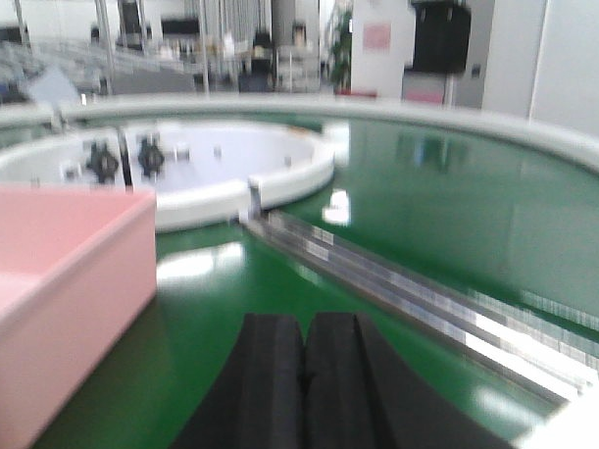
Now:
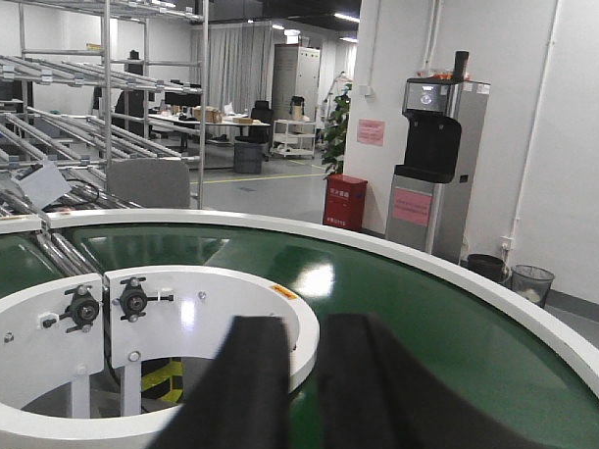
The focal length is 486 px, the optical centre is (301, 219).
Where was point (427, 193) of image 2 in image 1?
[439, 92]
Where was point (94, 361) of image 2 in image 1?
hidden
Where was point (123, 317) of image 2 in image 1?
[142, 173]
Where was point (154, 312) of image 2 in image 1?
[173, 172]
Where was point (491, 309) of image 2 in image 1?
[509, 138]
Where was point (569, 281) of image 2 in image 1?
hidden
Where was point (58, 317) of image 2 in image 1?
[80, 167]
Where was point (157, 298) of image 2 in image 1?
[173, 154]
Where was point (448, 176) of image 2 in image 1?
[460, 66]
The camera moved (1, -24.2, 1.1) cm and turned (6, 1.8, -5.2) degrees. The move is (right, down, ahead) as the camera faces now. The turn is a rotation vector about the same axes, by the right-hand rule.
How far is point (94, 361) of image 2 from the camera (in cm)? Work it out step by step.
Same point in image 1: hidden, so can't triangulate
Depth by eye ~ 110.4 cm
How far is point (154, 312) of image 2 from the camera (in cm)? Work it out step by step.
Same point in image 1: (173, 172)
Lens distortion: small
Corrected for the turn = (173, 172) rotated by (-6, -1.8, 5.2) degrees = (160, 211)
Shift in y = 211 - 312 = -101 px
Pixels from centre = 211 - 219 = -8 px
Depth = (focal length * move down - pixels from centre * move ahead) / shift = (486 * (-24.2) - (-8) * 1.1) / (-101) = (-11761.2 - (-8.8)) / (-101) = -11752.4 / (-101) = 116.4 cm
